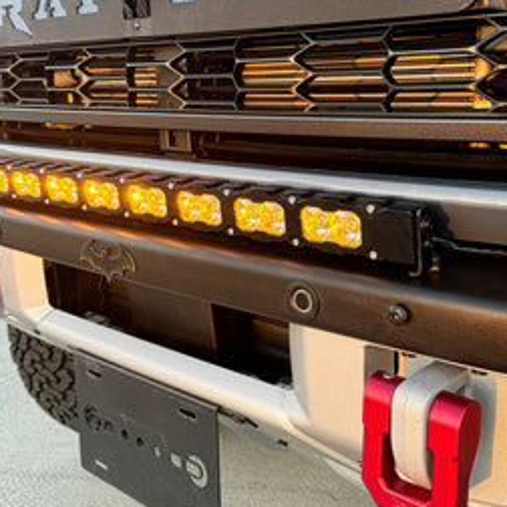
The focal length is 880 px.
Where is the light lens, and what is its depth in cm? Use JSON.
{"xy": [332, 226], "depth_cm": 95.8}
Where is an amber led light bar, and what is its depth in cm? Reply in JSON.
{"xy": [216, 210], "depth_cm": 106.0}
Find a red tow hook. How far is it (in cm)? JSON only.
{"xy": [441, 447], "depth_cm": 86.1}
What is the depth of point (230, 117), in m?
1.09
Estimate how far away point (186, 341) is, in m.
1.26
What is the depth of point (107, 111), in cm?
124.0
